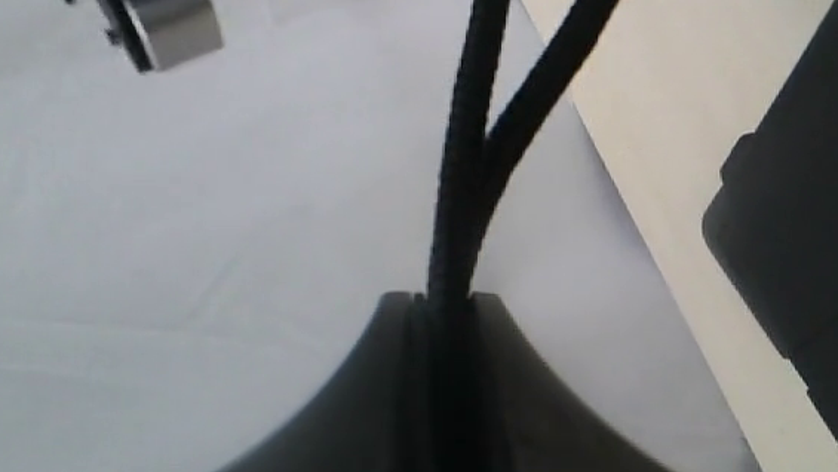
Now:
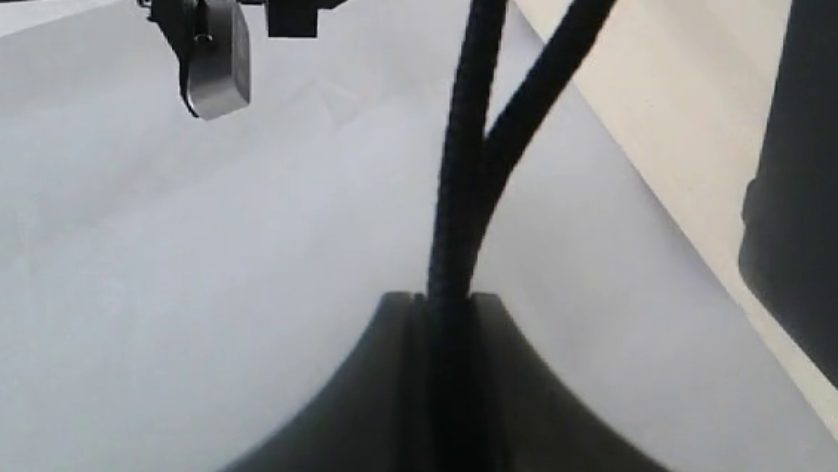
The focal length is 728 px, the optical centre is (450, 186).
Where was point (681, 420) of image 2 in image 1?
[590, 370]
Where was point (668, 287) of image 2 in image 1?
[596, 240]
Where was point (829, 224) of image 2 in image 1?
[833, 194]
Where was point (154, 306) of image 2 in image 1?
[47, 185]
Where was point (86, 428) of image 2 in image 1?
out of view
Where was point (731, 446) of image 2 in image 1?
[633, 398]
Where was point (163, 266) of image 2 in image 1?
[62, 143]
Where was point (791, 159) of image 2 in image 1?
[810, 122]
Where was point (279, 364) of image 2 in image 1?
[184, 265]
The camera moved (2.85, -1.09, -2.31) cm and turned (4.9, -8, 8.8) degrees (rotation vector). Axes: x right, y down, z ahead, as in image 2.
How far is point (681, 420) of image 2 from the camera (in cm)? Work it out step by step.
Same point in image 1: (590, 370)
Lens distortion: small
Corrected for the turn = (590, 370) rotated by (-4.9, 8, -8.8) degrees = (738, 413)
Shift in x = 738 - 681 = 57 px
Pixels from centre = 738 - 450 = 288 px
Depth = (focal length * move right - pixels from centre * move ahead) / shift = (728 * 2.85 - 288 * (-2.31)) / 57 = (2074.8 - (-665.28)) / 57 = 2740.08 / 57 = 48.1 cm
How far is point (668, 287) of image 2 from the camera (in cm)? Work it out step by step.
Same point in image 1: (596, 240)
Lens distortion: small
Corrected for the turn = (596, 240) rotated by (-4.9, 8, -8.8) degrees = (719, 274)
Shift in x = 719 - 668 = 51 px
Pixels from centre = 719 - 450 = 269 px
Depth = (focal length * move right - pixels from centre * move ahead) / shift = (728 * 2.85 - 269 * (-2.31)) / 51 = (2074.8 - (-621.39)) / 51 = 2696.19 / 51 = 52.9 cm
